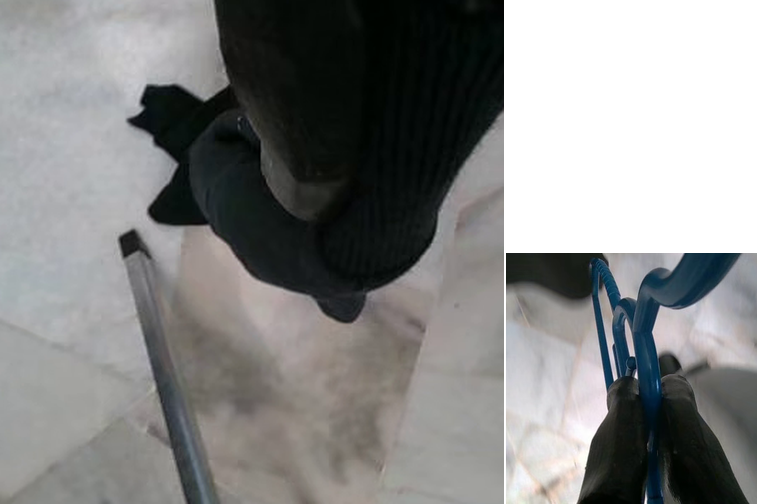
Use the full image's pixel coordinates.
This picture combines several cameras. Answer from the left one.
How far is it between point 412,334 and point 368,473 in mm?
189

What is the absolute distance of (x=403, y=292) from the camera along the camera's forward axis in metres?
0.637

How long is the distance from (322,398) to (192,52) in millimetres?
408

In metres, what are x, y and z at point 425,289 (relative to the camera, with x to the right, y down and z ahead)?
(0.201, 0.043, 0.637)

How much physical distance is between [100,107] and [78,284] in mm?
186

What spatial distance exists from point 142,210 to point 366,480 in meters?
0.425

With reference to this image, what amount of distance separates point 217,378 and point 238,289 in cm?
10.8

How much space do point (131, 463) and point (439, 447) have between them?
37.5cm

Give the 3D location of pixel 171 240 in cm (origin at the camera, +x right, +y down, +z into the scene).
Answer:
(-8.4, -1.3, 62.0)

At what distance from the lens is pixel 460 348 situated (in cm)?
65.4

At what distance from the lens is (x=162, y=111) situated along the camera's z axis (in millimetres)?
590

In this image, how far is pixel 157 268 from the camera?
24.65 inches

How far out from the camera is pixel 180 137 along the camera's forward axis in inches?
23.28

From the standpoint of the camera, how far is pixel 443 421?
0.674 m

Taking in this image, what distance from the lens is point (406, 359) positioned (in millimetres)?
656

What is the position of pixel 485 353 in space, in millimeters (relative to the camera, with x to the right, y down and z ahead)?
(284, 124, 656)

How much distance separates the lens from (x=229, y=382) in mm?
657

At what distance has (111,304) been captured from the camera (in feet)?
2.083
